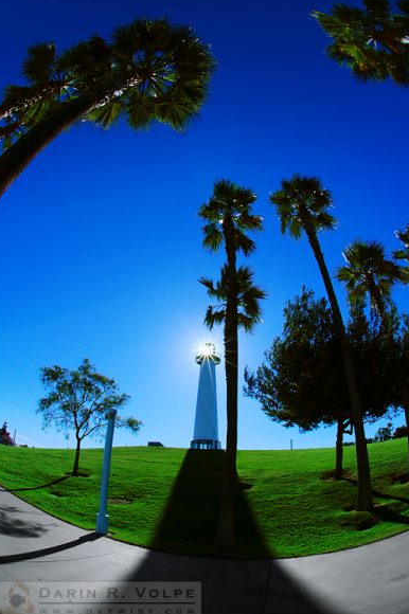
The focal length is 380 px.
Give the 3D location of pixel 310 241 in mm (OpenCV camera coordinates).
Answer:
(4434, -2715, 15595)

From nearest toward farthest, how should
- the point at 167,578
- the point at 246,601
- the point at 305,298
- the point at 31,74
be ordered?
the point at 246,601 → the point at 167,578 → the point at 31,74 → the point at 305,298

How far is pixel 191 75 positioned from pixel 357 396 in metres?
11.2

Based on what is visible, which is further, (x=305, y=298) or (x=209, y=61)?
(x=305, y=298)

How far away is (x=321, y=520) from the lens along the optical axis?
11.4 metres

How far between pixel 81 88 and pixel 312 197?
11.0 m

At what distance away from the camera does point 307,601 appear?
5.48 meters

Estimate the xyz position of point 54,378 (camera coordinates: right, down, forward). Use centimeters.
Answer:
(-825, 393, 2078)

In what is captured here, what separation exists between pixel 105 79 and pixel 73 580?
921 cm

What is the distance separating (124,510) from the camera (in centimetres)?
1333

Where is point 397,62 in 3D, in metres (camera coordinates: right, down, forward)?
(4.35, -5.49, 8.38)

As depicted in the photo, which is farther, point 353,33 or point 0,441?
point 0,441

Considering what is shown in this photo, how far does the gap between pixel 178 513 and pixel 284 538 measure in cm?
449

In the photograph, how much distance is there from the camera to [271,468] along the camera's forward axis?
22.1 m

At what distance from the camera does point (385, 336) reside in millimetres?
16377

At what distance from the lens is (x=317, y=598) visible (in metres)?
5.56

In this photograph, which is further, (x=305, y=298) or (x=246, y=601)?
(x=305, y=298)

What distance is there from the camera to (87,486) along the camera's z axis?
1706cm

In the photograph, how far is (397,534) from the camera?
8892 mm

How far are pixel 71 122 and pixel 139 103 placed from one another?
3.08 meters

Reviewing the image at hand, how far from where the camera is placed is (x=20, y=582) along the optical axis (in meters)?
5.46

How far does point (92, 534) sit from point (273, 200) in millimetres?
14253

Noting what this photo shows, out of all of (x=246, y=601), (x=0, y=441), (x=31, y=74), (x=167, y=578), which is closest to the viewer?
(x=246, y=601)
